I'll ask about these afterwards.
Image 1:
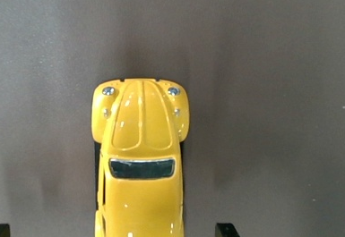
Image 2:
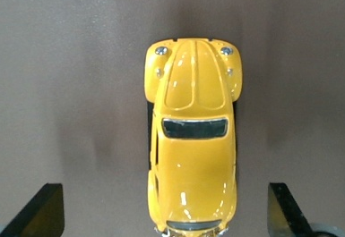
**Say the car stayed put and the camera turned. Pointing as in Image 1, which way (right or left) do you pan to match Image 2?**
left

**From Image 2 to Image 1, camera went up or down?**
up

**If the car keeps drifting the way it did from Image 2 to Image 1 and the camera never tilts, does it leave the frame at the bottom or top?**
bottom

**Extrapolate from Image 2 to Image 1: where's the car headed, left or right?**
left

